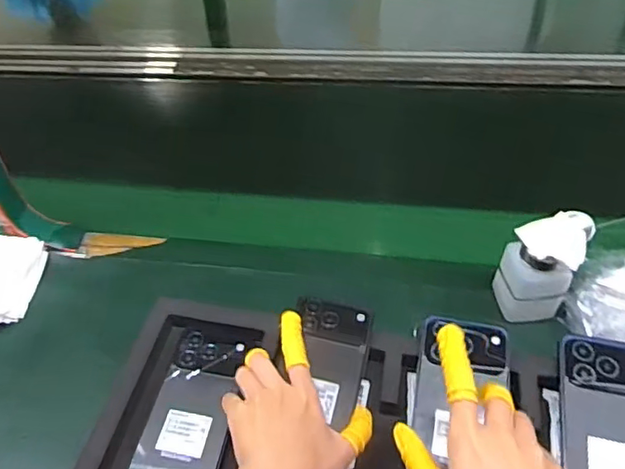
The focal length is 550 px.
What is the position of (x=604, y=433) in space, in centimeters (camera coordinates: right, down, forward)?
(23.0, 15.7, 45.4)

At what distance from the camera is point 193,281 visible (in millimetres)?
658

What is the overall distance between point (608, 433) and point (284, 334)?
0.881 ft

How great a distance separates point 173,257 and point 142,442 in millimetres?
257

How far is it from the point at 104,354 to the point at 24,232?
0.198m

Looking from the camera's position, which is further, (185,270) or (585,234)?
(185,270)

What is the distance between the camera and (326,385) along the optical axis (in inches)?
18.72

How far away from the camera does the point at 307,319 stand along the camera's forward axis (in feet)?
1.686

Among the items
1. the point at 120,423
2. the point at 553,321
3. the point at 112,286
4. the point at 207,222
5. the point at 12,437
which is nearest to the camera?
the point at 120,423

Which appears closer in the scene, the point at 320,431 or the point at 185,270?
the point at 320,431

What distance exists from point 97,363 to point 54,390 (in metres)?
0.050

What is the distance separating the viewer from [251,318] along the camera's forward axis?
1.784 ft

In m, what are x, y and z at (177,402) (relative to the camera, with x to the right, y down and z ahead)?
(-0.123, 0.150, 0.489)

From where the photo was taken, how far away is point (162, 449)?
0.461 m

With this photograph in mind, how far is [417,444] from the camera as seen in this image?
37.9 cm

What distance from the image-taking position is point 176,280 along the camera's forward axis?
0.655 meters

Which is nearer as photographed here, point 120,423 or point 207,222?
point 120,423

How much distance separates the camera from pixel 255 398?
1.394ft

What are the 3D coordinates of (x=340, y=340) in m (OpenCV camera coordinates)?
(0.024, 0.096, 0.503)

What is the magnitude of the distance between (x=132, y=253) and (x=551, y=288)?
0.477m

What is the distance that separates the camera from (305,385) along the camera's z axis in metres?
0.434

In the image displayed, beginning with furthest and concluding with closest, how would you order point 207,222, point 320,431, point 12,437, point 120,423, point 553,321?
point 207,222, point 553,321, point 12,437, point 120,423, point 320,431
